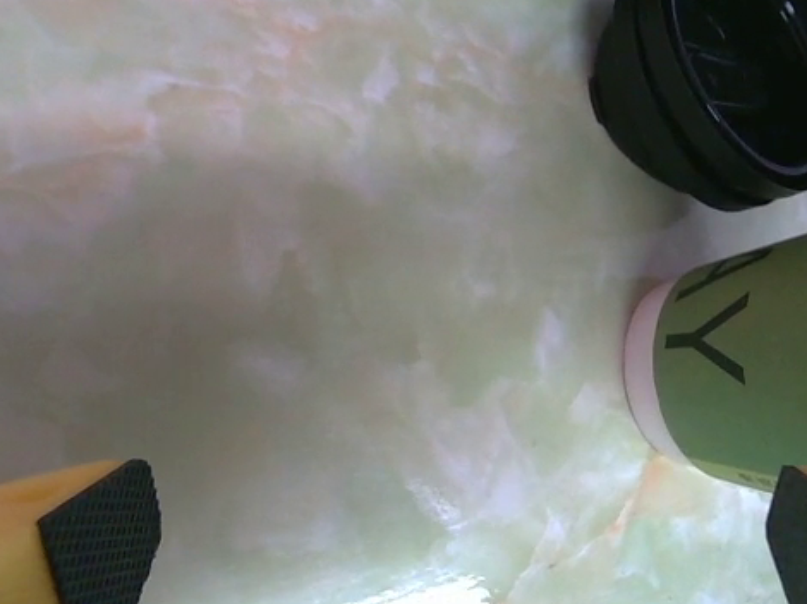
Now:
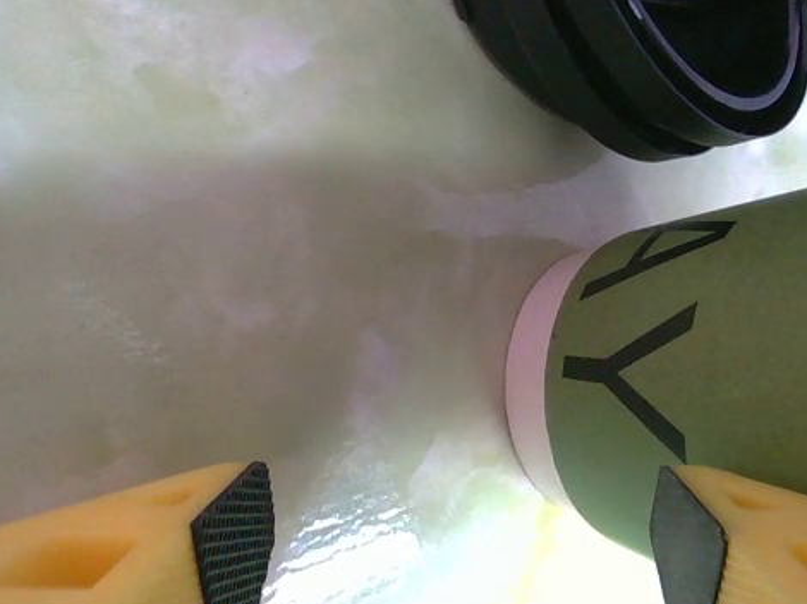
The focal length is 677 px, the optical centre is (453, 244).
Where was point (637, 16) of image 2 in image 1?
[714, 115]
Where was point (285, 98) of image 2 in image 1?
[503, 168]
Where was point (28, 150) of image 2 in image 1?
[385, 189]
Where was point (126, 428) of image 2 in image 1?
[425, 345]
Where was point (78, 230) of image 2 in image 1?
[405, 234]
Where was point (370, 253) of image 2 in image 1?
[548, 262]
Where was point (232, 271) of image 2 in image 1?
[476, 265]
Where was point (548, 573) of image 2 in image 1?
[659, 495]
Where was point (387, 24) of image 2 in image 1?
[556, 126]
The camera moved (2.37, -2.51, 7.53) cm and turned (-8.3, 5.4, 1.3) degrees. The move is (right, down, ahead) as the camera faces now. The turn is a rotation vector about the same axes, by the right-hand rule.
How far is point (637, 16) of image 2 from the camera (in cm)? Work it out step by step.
In image 1: (714, 115)
Lens distortion: small
Without the rotation = (714, 115) rotated by (8.3, -5.4, -1.3) degrees = (648, 10)
Shift in x = 648 - 637 = 11 px
Pixels from centre = 648 - 453 = 195 px
Depth = (focal length * move right - pixels from centre * move ahead) / shift = (677 * 2.37 - 195 * 7.53) / 11 = (1604.49 - 1468.35) / 11 = 136.14 / 11 = 12.4 cm
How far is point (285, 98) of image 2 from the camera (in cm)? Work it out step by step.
In image 1: (503, 168)
Lens distortion: small
Without the rotation = (503, 168) rotated by (8.3, -5.4, -1.3) degrees = (437, 66)
Shift in x = 437 - 285 = 152 px
Pixels from centre = 437 - 453 = -16 px
Depth = (focal length * move right - pixels from centre * move ahead) / shift = (677 * 2.37 - (-16) * 7.53) / 152 = (1604.49 - (-120.48)) / 152 = 1724.97 / 152 = 11.3 cm
